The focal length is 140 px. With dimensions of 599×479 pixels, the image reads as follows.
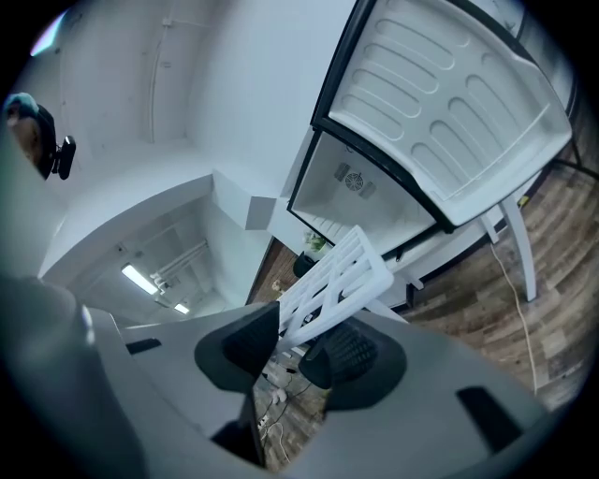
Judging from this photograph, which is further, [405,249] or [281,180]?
[281,180]

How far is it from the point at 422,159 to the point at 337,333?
340 mm

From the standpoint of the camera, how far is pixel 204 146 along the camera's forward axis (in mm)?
1172

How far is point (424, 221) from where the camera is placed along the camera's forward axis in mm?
328

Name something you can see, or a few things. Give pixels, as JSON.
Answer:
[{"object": "open door", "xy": [450, 112]}, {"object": "shelf", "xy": [338, 279]}]

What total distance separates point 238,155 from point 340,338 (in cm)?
133.7

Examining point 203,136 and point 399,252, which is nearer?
point 399,252

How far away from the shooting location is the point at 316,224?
62.3 centimetres

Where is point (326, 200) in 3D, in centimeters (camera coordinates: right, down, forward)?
(13.6, -18.2, 70.6)

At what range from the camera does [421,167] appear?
223 mm

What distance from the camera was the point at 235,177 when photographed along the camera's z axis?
103.2cm

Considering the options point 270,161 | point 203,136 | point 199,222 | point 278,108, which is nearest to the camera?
point 278,108

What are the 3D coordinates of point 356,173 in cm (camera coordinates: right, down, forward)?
(23.9, -26.5, 54.9)

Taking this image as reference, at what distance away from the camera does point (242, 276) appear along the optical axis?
8.061ft

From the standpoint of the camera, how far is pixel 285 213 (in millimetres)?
1099

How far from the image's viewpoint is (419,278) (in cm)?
95.8

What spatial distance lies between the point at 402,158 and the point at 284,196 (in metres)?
0.975

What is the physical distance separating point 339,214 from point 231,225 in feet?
4.845
